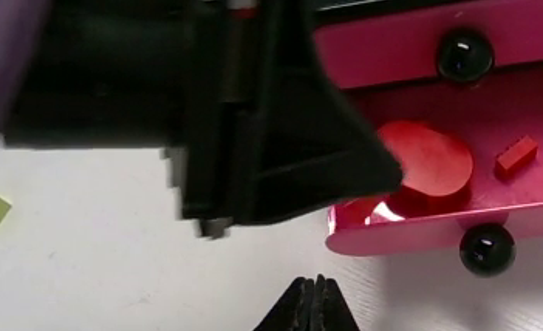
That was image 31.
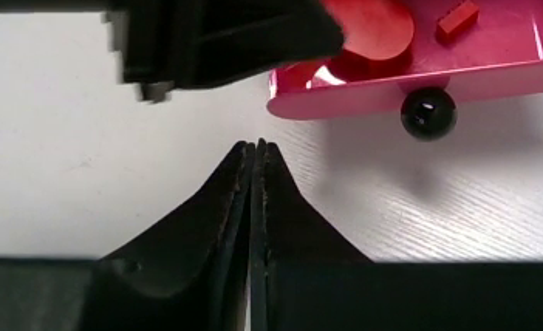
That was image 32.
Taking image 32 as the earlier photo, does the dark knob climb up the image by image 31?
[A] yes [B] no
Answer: B
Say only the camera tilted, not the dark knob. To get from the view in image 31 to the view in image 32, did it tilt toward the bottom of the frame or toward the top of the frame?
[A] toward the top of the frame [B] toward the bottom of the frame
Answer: B
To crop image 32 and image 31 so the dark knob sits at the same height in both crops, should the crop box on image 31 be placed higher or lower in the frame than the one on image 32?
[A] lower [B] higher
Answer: A
